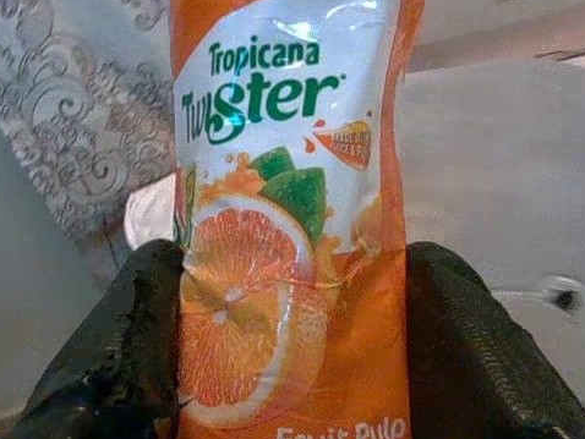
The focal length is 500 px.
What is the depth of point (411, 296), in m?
0.08
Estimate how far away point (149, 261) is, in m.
0.09
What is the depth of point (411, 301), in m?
0.08
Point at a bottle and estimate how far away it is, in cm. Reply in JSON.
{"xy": [295, 28], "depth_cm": 7.8}
